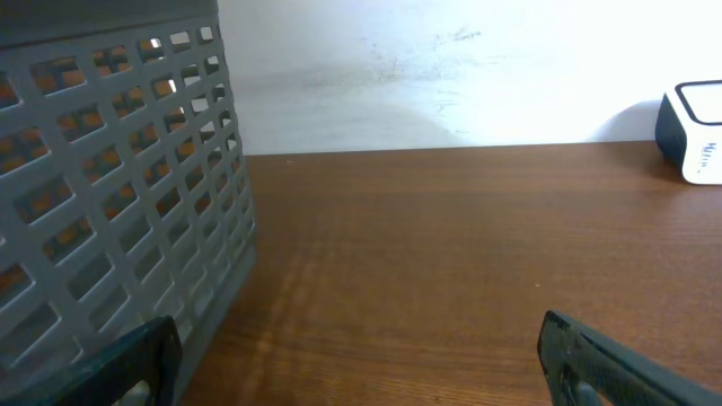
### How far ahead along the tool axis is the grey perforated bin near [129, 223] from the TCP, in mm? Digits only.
109

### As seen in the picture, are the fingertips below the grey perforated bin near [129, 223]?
yes

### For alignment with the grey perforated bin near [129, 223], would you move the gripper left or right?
left

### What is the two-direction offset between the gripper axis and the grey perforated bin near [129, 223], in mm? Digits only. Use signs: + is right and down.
-132, 29

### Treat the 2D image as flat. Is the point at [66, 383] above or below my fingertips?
below

